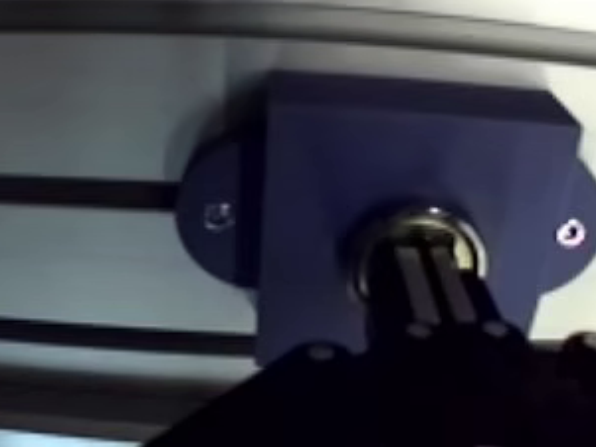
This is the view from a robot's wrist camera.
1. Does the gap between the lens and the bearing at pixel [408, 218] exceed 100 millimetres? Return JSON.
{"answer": true}
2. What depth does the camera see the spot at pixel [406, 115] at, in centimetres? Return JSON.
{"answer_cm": 16.9}
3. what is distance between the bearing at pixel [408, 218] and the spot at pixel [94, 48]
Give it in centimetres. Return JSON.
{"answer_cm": 8.8}
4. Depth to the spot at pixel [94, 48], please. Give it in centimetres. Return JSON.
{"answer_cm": 18.3}
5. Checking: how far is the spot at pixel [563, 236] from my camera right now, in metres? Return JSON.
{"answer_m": 0.204}
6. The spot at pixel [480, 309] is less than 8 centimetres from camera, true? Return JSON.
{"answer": false}
